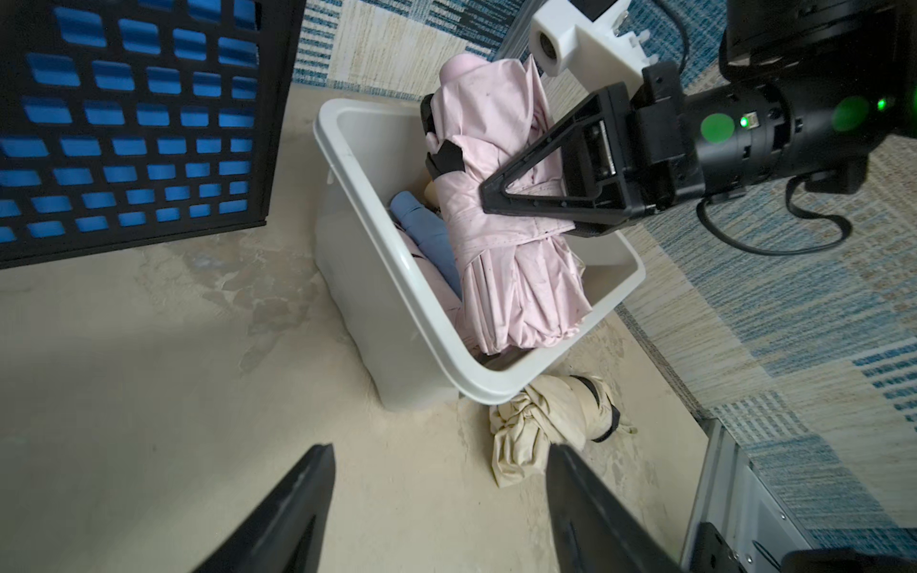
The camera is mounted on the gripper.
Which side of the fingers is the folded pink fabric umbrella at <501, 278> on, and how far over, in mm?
Estimate: 34 mm right.
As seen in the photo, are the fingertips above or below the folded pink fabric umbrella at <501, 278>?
In the photo, the fingertips are below the folded pink fabric umbrella at <501, 278>.
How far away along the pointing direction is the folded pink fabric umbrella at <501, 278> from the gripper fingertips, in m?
Something like 0.109 m.
